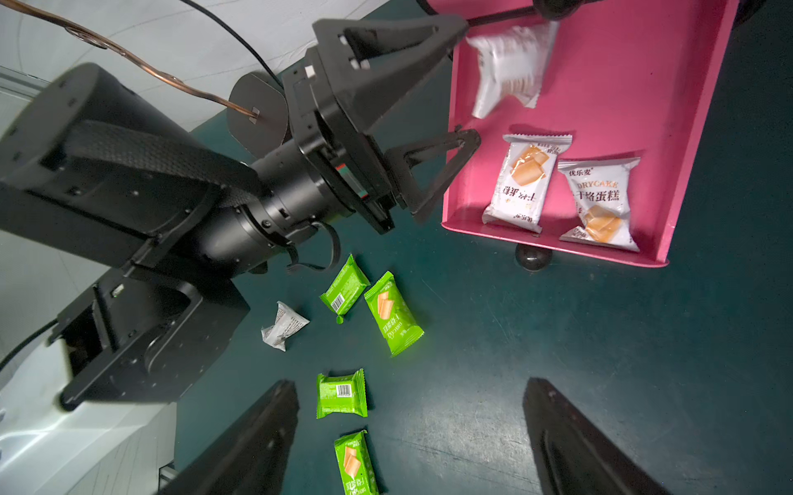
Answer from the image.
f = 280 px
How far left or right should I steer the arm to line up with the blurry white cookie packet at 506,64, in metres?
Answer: Right by 0.071 metres.
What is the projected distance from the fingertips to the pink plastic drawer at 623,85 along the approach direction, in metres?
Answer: 0.175 metres.
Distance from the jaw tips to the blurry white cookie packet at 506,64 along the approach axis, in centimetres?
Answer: 16.8 centimetres.
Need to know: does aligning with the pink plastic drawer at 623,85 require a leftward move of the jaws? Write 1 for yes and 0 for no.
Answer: 0
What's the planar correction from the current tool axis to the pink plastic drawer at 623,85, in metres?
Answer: Right by 0.164 metres, up by 0.093 metres.
